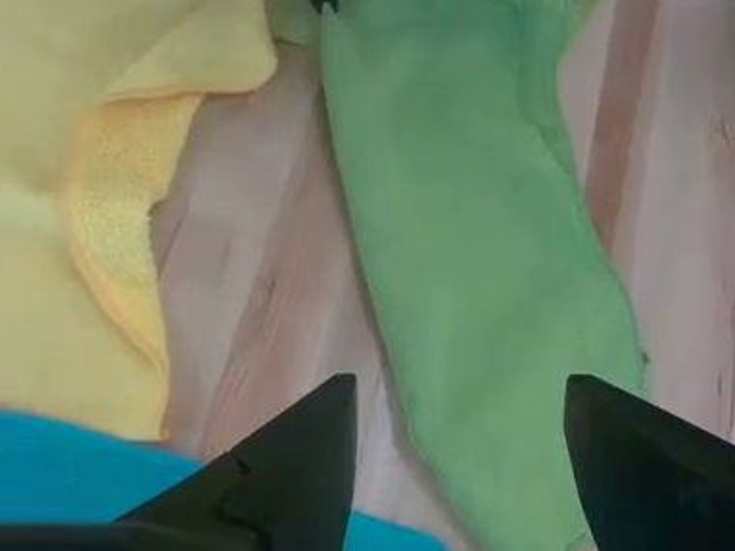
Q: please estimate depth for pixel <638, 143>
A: 40.5 cm
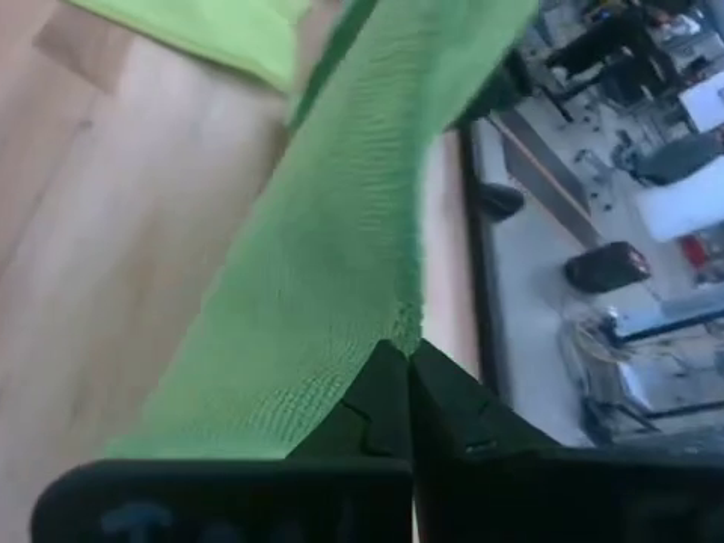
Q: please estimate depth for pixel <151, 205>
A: 23.6 cm
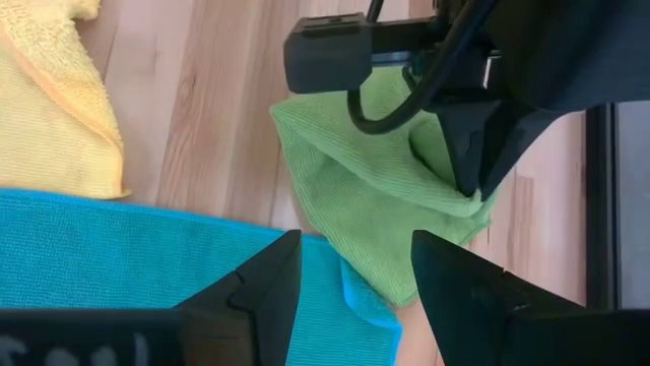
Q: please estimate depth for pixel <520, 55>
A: 10.2 cm
